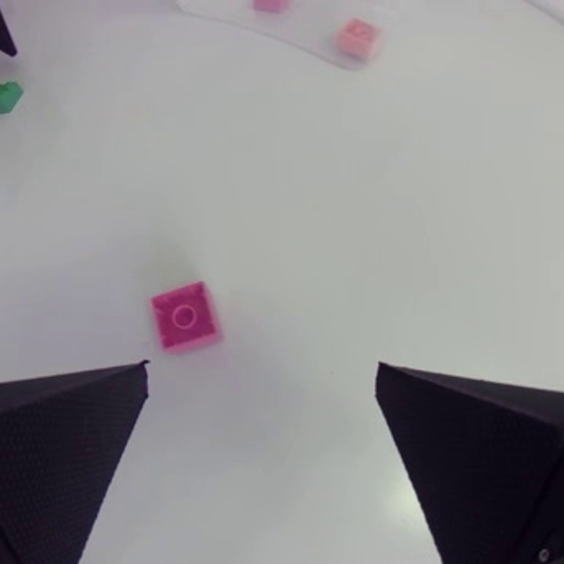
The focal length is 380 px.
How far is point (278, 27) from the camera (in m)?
0.308
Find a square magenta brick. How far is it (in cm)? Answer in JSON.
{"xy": [188, 328], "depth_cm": 19.9}
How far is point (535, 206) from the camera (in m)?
0.231
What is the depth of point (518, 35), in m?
0.305
